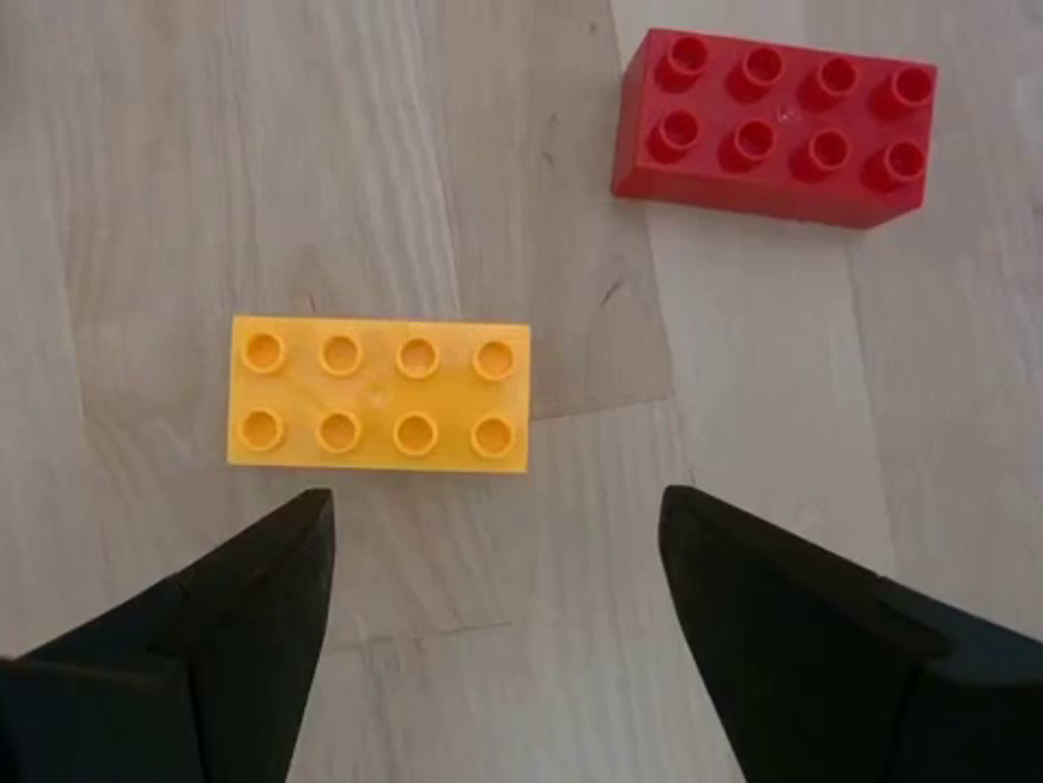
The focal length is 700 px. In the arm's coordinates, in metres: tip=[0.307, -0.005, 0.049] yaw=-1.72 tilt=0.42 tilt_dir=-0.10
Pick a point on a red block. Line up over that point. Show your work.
Red block: pixel (768, 129)
Where the gripper would land: (474, 490)
Error right in the image ≈ 0.060 m
Error up in the image ≈ 0.077 m
Image right, in the arm's axes = (cos(yaw), sin(yaw)) = (cos(-1.72), sin(-1.72)) = (-0.149, -0.989)
Image up, in the arm's axes = (-sin(yaw), cos(yaw)) = (0.989, -0.149)
Move = error right × image right + error up × image up = 0.060 × (-0.149, -0.989) + 0.077 × (0.989, -0.149) = (0.067, -0.071) m
Target = tip + move = (0.307, -0.005) + (0.067, -0.071) = (0.374, -0.076) m
Length of the move = √(0.067² + (-0.071)²) = 0.098 m
Already lined up (within 0.02 m)? 0.098 ≥ 0.02, so no
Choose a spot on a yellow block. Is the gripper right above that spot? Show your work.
Yellow block: pixel (392, 394)
Where the gripper would land: (474, 490)
Error right in the image ≈ -0.018 m
Error up in the image ≈ 0.021 m
Image right, in the arm's axes = (cos(yaw), sin(yaw)) = (cos(-1.72), sin(-1.72)) = (-0.149, -0.989)
Image up, in the arm's axes = (-sin(yaw), cos(yaw)) = (0.989, -0.149)
Move = error right × image right + error up × image up = -0.018 × (-0.149, -0.989) + 0.021 × (0.989, -0.149) = (0.023, 0.015) m
Target = tip + move = (0.307, -0.005) + (0.023, 0.015) = (0.330, 0.010) m
Length of the move = √(0.023² + 0.015²) = 0.027 m
Lined up (within 0.02 m)? 0.027 ≥ 0.02, so no
